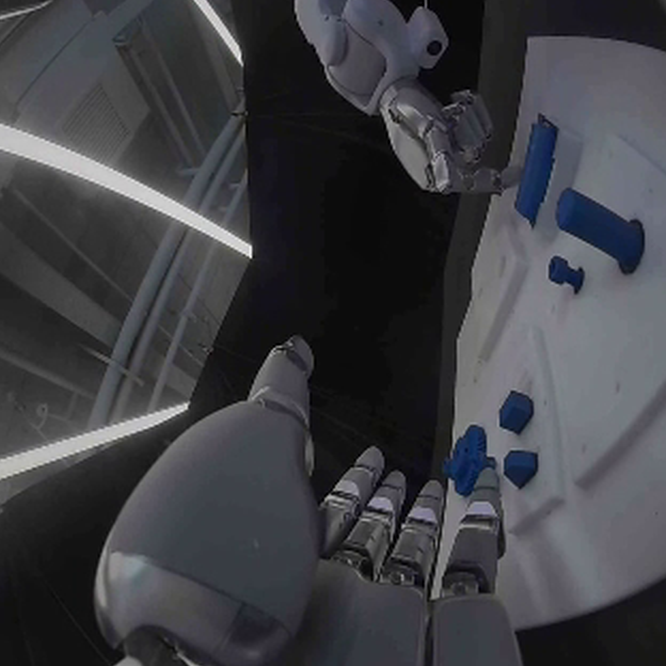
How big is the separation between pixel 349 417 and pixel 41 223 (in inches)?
97.91

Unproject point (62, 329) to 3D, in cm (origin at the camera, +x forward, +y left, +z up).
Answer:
(171.0, 219.1, 10.7)

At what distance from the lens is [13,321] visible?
4.304 feet

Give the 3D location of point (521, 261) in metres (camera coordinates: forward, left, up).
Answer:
(0.245, -0.177, 0.057)

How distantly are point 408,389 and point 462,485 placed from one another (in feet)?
3.279

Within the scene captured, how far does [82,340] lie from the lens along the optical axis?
188.1 cm

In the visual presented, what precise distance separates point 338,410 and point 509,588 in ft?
3.672

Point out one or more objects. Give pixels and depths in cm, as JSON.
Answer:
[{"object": "small blue pegs", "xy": [517, 413], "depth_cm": 17.4}]

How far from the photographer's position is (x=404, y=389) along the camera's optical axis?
4.041 ft

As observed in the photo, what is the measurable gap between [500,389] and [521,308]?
0.197 ft

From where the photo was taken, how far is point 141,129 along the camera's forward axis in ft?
7.303

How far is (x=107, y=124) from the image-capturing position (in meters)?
1.905

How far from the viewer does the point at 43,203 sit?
1.436 meters

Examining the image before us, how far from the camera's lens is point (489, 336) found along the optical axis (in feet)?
0.911

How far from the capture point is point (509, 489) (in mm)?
172
